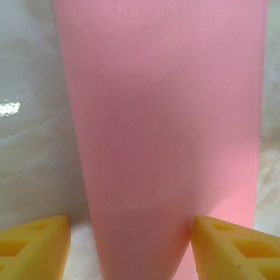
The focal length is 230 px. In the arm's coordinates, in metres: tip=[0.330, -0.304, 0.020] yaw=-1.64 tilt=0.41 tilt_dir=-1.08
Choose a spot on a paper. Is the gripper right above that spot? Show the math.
Paper: pixel (162, 116)
Where the gripper would land: (127, 219)
Offset right in the picture: about 0.014 m
Offset up in the picture: about 0.043 m
Picture right, in the arm's axes = (cos(yaw), sin(yaw)) = (cos(-1.64), sin(-1.64)) = (-0.069, -0.998)
Picture up, in the arm's axes = (-sin(yaw), cos(yaw)) = (0.998, -0.069)
Move = offset right * picture right + offset up * picture up = 0.014 * (-0.069, -0.998) + 0.043 * (0.998, -0.069) = (0.042, -0.017) m
Goal = tip + move = (0.330, -0.304) + (0.042, -0.017) = (0.372, -0.321) m
Length of the move = sqrt(0.042^2 + (-0.017)^2) = 0.045 m
Lined up (within 0.02 m)? 0.045 >= 0.02, so no
